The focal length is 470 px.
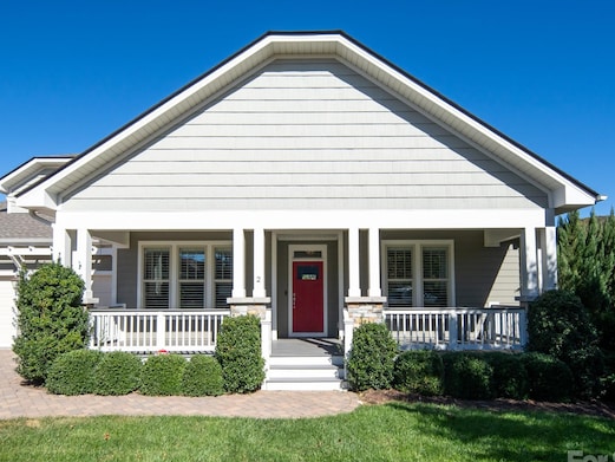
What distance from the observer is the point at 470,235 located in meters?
12.3

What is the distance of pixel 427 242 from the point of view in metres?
12.2

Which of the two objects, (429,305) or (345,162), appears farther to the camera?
(429,305)

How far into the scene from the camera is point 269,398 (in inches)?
322

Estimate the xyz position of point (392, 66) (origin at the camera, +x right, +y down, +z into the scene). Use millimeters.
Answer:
(1709, -3295, 9383)

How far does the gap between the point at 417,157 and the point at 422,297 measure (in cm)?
412

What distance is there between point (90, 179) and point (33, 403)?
4417 millimetres

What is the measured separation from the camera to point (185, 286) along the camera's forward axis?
492 inches

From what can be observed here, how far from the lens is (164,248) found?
12570mm

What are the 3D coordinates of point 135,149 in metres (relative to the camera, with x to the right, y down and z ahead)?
(-3.59, -1.70, 9.76)

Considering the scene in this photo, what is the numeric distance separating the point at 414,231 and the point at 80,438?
8.88 metres

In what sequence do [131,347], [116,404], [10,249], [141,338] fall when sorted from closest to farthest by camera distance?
[116,404] → [131,347] → [141,338] → [10,249]

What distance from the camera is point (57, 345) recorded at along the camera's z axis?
28.7 feet

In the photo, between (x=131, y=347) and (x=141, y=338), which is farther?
(x=141, y=338)

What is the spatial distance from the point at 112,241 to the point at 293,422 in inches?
295

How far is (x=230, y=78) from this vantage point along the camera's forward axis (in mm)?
9794

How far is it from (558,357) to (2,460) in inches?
338

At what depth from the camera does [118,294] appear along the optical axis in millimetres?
12473

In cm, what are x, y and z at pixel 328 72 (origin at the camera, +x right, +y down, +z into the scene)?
(45, -337, 995)

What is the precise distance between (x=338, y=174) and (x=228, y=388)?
470 centimetres

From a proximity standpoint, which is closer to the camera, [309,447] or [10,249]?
[309,447]

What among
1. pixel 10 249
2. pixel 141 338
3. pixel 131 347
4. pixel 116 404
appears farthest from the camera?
pixel 10 249

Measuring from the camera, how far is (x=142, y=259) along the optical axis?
12501 mm
